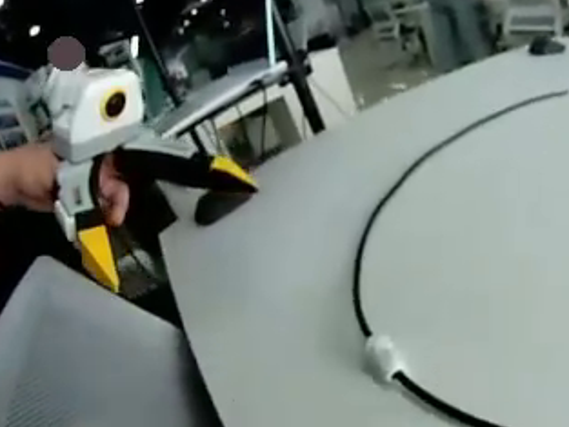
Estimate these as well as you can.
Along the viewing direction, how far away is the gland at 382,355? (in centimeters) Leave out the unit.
22.4

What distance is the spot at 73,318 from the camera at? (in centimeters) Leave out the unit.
30.0

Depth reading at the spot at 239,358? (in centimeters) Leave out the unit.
30.6

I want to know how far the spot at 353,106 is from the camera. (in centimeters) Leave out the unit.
210.2

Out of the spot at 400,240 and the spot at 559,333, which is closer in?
spot at 559,333

